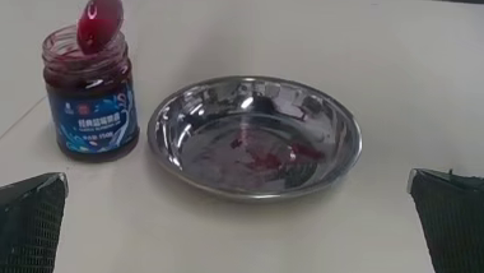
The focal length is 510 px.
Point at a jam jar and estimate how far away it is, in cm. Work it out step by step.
Location: (89, 87)
Edge pixels: (49, 98), (131, 88)
Apparent span = √((131 - 49)² + (98 - 88)²) = 83 px
True span ≈ 5.1 cm
Distance = focal length · true span / apparent span = 510 · 5.1 / 83 = 31.3 cm
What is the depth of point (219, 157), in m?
0.342
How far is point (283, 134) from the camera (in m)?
0.358
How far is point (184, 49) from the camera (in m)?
0.476
